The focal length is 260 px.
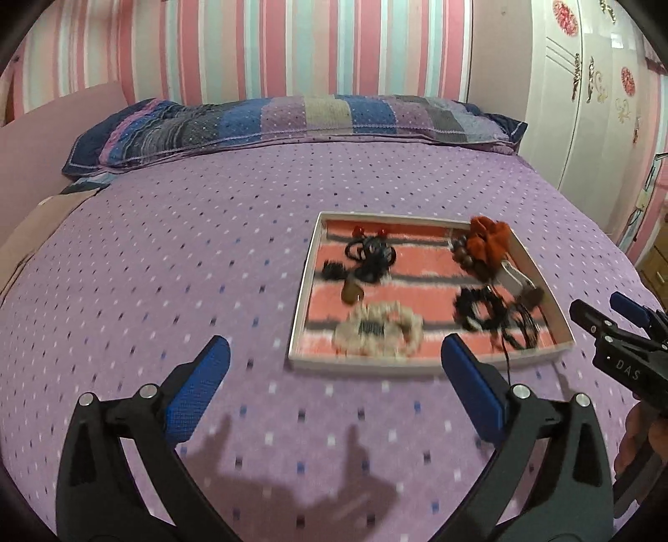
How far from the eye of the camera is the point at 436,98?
116.6 centimetres

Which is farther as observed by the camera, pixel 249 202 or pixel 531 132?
pixel 531 132

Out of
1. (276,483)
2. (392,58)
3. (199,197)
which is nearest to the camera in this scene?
(276,483)

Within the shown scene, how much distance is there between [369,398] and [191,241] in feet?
1.18

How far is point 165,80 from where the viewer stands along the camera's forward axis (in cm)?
102.9

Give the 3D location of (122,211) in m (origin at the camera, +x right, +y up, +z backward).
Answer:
(-0.553, 0.143, -0.495)

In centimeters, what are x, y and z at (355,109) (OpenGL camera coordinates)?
(8.0, 57.6, -81.7)

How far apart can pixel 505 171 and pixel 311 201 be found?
0.71m

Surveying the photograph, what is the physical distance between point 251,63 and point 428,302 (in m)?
1.55

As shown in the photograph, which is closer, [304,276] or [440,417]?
[440,417]

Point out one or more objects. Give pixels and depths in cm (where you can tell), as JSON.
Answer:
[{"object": "cream scrunchie", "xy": [378, 329], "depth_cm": 24.8}, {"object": "orange scrunchie", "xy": [487, 243], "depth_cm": 30.0}, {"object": "striped pillow", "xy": [292, 120], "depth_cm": 80.0}, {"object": "white-rimmed tray", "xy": [304, 291], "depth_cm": 27.4}, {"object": "red-beaded tie", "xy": [358, 231]}]

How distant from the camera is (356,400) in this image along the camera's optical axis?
21.0 centimetres

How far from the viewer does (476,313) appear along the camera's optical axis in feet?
0.90

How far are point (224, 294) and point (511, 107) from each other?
1.40 m

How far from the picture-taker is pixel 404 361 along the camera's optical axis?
0.20 metres

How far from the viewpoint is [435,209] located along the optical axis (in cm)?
46.3

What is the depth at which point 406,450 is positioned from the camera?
170 millimetres

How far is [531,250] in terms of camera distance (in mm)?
373
